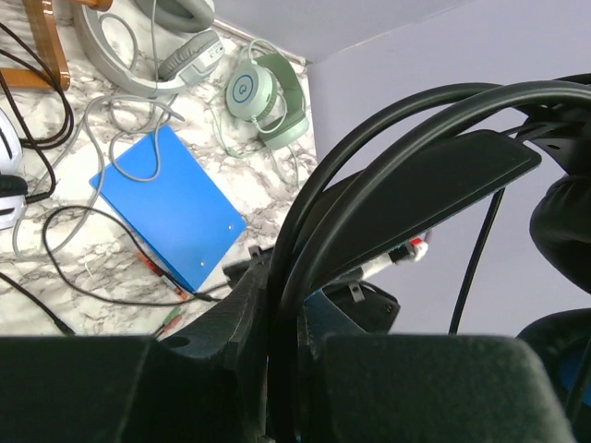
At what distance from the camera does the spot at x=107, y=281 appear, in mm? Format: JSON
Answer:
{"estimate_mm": 493}
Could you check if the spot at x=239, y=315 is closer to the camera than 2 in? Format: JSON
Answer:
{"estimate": false}
